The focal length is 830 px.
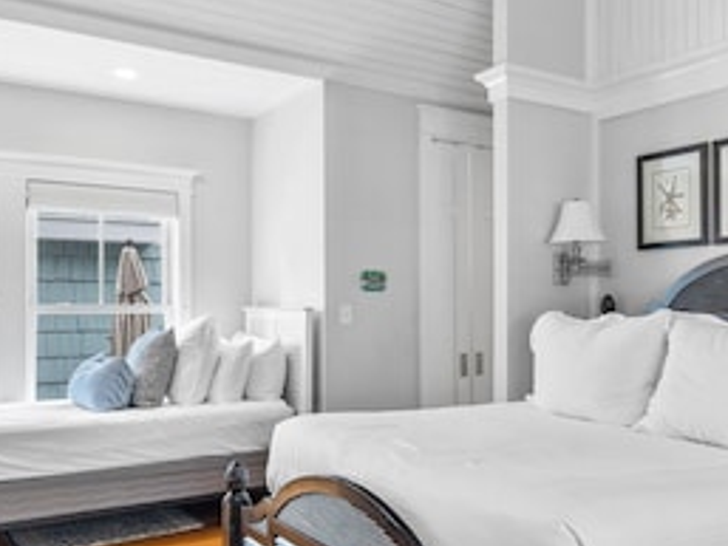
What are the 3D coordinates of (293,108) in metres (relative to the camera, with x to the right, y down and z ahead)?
(-0.43, -1.08, 5.65)

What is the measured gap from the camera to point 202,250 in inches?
239

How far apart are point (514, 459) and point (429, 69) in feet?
11.3

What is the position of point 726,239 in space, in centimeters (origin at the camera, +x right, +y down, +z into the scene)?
(174, -16, 375)

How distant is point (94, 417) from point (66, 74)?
6.89 feet

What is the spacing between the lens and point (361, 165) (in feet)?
17.4

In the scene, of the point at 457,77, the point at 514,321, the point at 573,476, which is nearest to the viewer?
the point at 573,476

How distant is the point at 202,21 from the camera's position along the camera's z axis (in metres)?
4.76

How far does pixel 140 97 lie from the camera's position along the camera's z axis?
5826mm

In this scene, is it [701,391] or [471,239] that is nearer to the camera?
[701,391]

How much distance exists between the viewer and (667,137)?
4.10m

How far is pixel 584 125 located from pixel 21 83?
3499mm

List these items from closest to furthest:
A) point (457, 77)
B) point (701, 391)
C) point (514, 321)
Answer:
point (701, 391) < point (514, 321) < point (457, 77)

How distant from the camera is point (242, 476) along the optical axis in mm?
3291

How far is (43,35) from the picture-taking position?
181 inches

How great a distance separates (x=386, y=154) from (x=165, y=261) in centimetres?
179

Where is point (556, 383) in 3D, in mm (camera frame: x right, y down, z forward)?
(854, 486, 3515)

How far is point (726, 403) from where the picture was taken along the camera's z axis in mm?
2662

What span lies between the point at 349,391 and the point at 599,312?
166cm

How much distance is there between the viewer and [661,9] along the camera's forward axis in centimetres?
410

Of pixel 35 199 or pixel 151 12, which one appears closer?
pixel 151 12

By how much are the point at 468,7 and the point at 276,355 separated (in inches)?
95.6

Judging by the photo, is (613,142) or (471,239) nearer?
(613,142)
